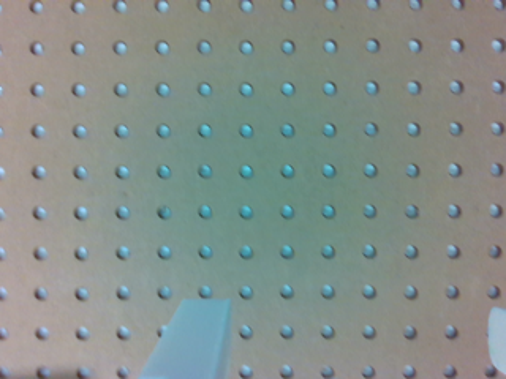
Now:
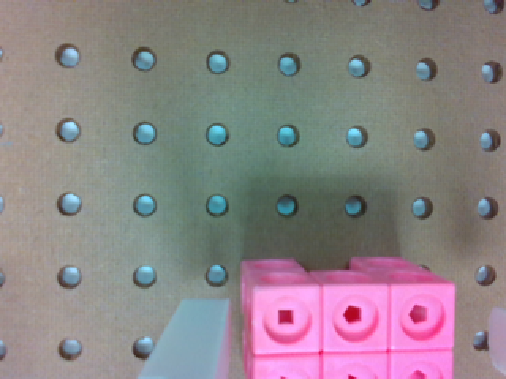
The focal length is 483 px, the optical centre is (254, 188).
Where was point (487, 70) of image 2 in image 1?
out of view
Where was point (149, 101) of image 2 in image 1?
[415, 357]
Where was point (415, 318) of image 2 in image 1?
out of view
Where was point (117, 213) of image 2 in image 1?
out of view
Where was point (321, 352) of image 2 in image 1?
out of view
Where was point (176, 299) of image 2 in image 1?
out of view
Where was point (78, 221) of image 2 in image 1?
out of view
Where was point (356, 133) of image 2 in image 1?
out of view
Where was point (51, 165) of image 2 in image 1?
out of view
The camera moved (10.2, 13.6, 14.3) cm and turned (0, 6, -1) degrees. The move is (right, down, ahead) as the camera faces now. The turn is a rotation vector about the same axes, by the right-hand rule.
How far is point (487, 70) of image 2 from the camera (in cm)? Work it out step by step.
In image 1: out of view, so can't triangulate
Estimated depth ≈ 18.5 cm
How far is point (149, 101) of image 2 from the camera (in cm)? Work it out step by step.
In image 1: (415, 357)
Lens distortion: small
With the camera's turn undone = (415, 357) rotated by (0, -6, 1) degrees = (358, 355)
Parallax in y = 355 − 101 = 254 px
Pixels from centre = 355 − 188 = 167 px
Depth = (focal length × move down − pixels from centre × move ahead) / parallax = (483 × 13.6 − 167 × 14.3) / 254 = (6568.8 − 2388.1) / 254 = 4180.7 / 254 = 16.5 cm
